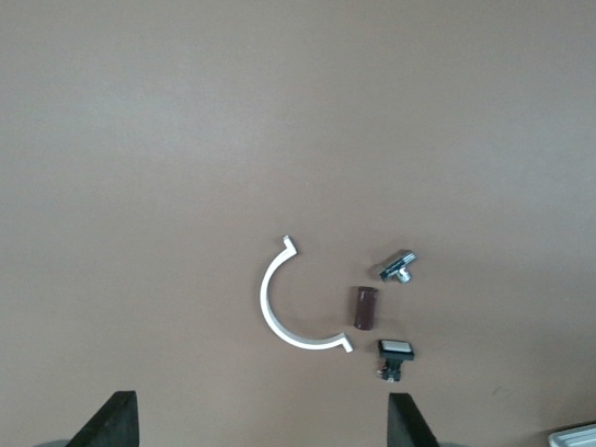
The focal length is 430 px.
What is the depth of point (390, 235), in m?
0.632
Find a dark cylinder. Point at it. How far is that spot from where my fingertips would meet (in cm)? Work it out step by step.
Where the fingertips would meet: at (262, 417), depth ~ 16.4 cm
Dark cylinder: at (367, 295), depth ~ 62.6 cm
Ahead = object depth - fingertip depth = 62.6 - 16.4 = 46.2 cm
Right of the fingertips ~ 12.5 cm
Down from the fingertips ~ -0.5 cm
Distance = sqrt(ahead**2 + right**2 + down**2) = sqrt(46.2**2 + 12.5**2 + (-0.5)**2) = 47.9 cm
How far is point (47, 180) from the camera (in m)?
0.645
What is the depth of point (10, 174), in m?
0.647
